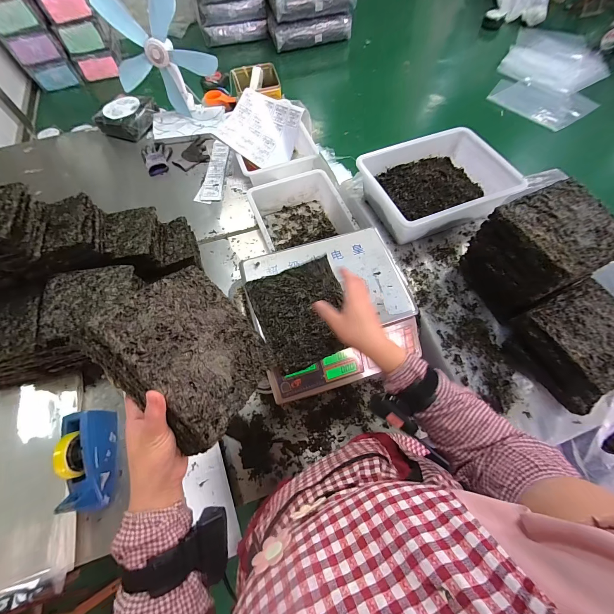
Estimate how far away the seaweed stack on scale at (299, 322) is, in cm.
54.9
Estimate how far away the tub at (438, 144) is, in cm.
78.3
